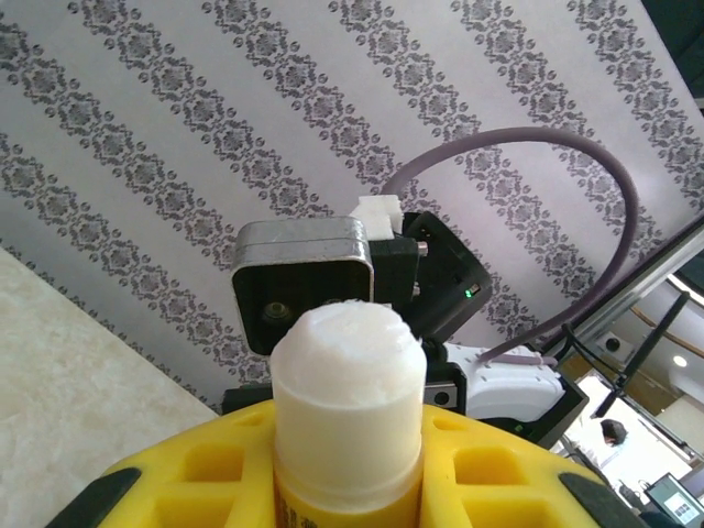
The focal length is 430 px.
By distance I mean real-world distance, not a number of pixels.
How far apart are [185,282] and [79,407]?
25.3 cm

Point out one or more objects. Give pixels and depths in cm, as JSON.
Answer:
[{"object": "yellow plastic glue stick", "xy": [347, 363], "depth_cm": 5.7}]

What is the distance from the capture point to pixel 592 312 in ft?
2.599

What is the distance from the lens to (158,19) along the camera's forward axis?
1.986 ft

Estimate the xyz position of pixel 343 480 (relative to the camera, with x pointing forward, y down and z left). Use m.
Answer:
(0.059, 0.029, 0.000)

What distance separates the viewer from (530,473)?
6.4 cm

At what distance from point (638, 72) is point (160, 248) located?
819mm

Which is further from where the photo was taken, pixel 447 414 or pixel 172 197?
pixel 172 197

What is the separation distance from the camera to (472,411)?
1.170 ft

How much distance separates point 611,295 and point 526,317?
0.515ft

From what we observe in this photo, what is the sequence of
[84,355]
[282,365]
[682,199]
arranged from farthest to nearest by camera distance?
[682,199] → [84,355] → [282,365]

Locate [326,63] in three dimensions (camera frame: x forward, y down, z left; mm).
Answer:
(642, -304, 28)

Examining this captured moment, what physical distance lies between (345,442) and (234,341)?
73.6cm

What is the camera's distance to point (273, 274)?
13.0 centimetres

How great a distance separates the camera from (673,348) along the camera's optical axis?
162.04 inches

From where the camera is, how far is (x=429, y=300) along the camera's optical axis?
23.3 centimetres

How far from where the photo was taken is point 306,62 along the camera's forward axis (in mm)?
639

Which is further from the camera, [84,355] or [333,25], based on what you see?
[333,25]
